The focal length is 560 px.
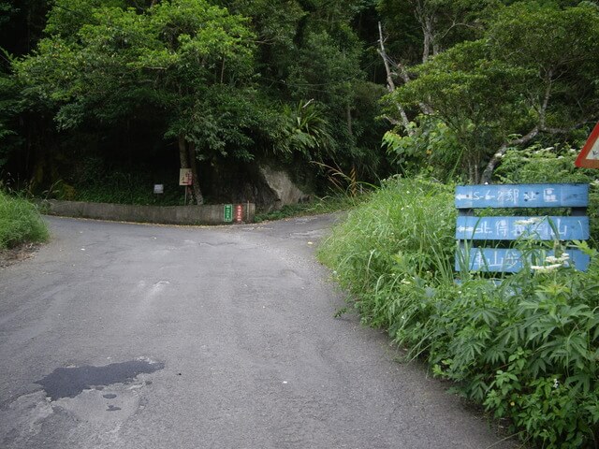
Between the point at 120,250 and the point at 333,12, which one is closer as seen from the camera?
the point at 120,250

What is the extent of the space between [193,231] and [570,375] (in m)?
13.7

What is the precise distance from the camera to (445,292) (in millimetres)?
4828

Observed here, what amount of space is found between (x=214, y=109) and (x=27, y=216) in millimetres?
8178

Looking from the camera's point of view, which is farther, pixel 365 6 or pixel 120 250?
pixel 365 6

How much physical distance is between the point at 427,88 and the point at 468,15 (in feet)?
43.1

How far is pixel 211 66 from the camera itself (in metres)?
18.1

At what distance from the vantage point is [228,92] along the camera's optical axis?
1922cm

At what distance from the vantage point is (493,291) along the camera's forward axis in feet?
14.2

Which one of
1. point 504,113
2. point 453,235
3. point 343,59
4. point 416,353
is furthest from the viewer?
point 343,59

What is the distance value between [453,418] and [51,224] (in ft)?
47.2

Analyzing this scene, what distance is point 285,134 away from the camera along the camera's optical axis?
2058 cm

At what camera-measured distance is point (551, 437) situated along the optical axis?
346cm

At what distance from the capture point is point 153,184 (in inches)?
913

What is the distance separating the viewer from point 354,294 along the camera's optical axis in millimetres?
6918

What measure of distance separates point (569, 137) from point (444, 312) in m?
8.04

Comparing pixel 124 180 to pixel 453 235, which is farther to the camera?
pixel 124 180

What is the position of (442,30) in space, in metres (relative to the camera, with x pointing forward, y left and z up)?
(21.06, -5.35, 7.27)

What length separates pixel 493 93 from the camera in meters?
8.21

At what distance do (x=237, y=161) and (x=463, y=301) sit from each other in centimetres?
1764

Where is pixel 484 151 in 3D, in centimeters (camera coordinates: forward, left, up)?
(941, -309, 123)

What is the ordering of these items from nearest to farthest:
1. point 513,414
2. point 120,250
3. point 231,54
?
point 513,414
point 120,250
point 231,54

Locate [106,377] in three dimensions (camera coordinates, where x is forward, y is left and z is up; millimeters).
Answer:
(4770, 1639, -1298)
